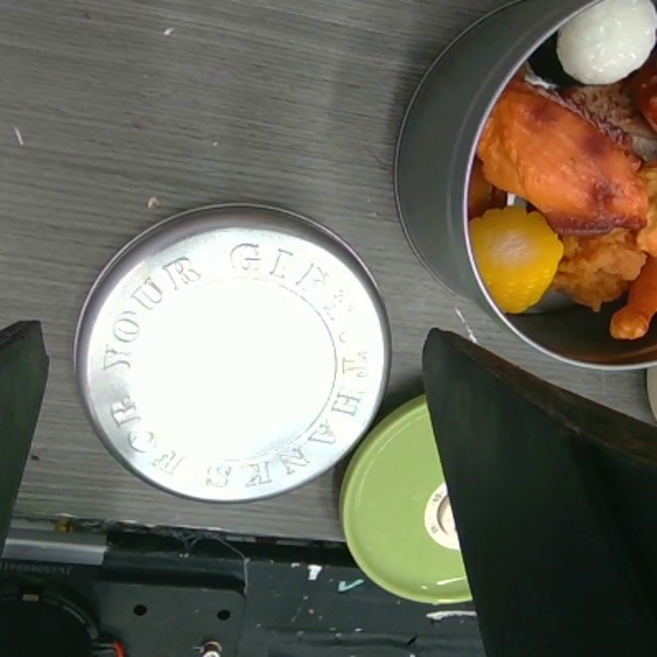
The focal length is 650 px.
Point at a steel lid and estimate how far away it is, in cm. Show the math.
Position in the image: (232, 348)
Edges: (76, 352), (389, 352)
Size in the image = 389 - 76 = 313 px
Physical size: about 13.0 cm
Depth = focal length * physical size / size in the image = 650 * 13.0 / 313 = 27.0 cm
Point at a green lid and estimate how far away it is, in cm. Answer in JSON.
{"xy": [397, 521], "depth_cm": 30.0}
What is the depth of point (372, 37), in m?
0.250
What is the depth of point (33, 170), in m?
0.249
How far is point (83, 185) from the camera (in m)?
0.253
